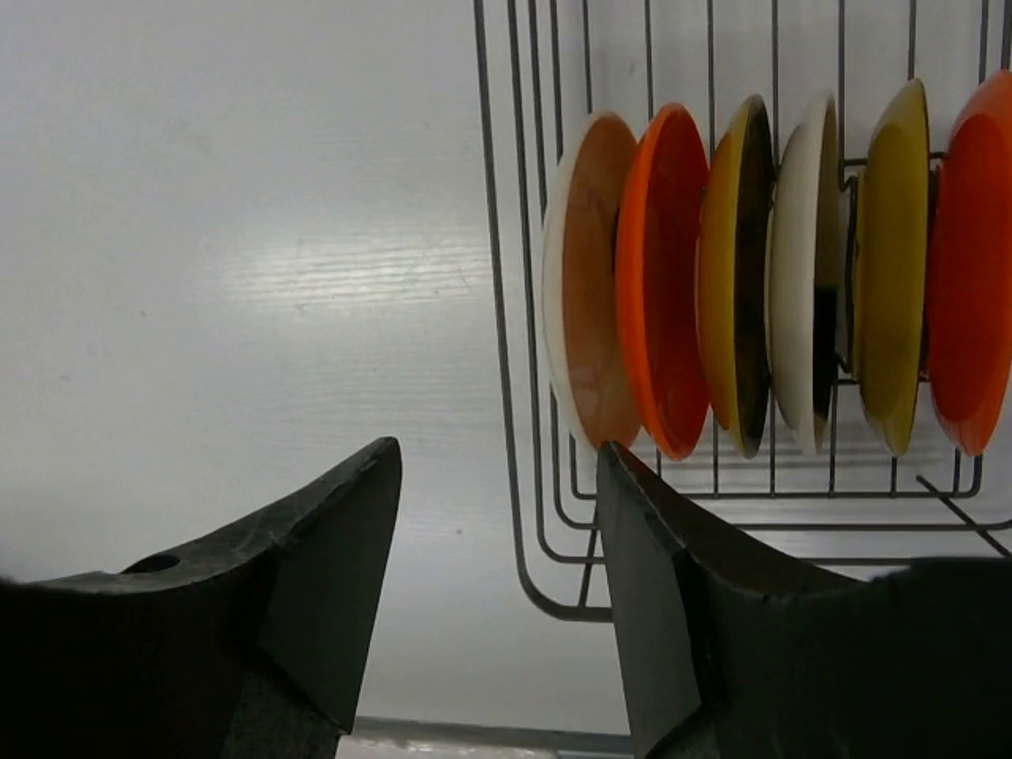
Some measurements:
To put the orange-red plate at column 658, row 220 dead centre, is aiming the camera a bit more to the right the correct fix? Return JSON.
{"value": "yes"}

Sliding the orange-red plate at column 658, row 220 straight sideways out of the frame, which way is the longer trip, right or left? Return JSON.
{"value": "left"}

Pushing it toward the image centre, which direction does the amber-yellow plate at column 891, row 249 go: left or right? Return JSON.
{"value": "left"}

